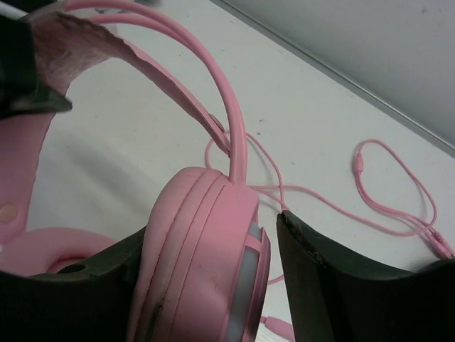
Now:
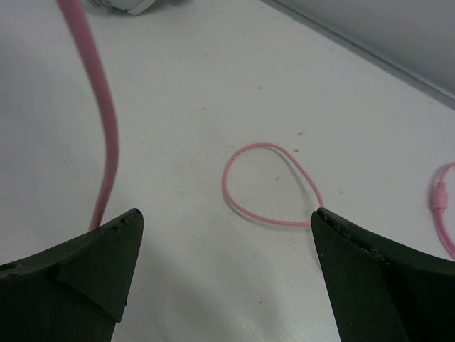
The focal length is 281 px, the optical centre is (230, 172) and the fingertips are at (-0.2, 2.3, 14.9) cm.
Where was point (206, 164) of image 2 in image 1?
[191, 146]
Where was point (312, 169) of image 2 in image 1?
[271, 148]
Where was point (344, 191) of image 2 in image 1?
[295, 162]
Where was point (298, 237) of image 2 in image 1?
[261, 194]
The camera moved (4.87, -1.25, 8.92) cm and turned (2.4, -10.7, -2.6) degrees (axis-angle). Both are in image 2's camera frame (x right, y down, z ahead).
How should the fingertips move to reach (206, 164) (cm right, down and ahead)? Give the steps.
Match in image 1: (191, 146)
Lens distortion: small
With the camera's turn undone = (191, 146) rotated by (-2.4, 10.7, 2.6) degrees = (245, 157)
Parallax in x = 245 − 206 = 39 px
Pixels from centre = 245 − 230 = 15 px
Depth = (focal length × move right − pixels from centre × move ahead) / parallax = (281 × 4.87 − 15 × 8.92) / 39 = (1368.47 − 133.8) / 39 = 1234.67 / 39 = 31.7 cm
Right of the camera = (x − centre x) × depth / focal length = (206 − 230) × 31.7 / 281 = -2.7 cm
Down from the camera = (y − centre y) × depth / focal length = (164 − 172) × 31.7 / 281 = -0.9 cm
Offset = (right, down, depth) − fingertips = (-2.7, -0.9, 31.7) − (-0.2, 2.3, 14.9) = (-2.5, -3.2, 16.8) cm
Between the fingers? no
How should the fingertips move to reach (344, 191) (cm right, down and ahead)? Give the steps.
Match in image 1: (295, 162)
Lens distortion: small
With the camera's turn undone = (295, 162) rotated by (-2.4, 10.7, 2.6) degrees = (354, 178)
Parallax in y = 178 − 191 = -13 px
Pixels from centre = 178 − 172 = 6 px
Depth = (focal length × move down − pixels from centre × move ahead) / parallax = (281 × (-1.25) − 6 × 8.92) / (-13) = (-351.25 − 53.52) / (-13) = -404.77 / (-13) = 31.1 cm
Right of the camera = (x − centre x) × depth / focal length = (344 − 230) × 31.1 / 281 = 12.6 cm
Down from the camera = (y − centre y) × depth / focal length = (191 − 172) × 31.1 / 281 = 2.1 cm
Offset = (right, down, depth) − fingertips = (12.6, 2.1, 31.1) − (-0.2, 2.3, 14.9) = (12.8, -0.2, 16.2) cm
Between the fingers? no
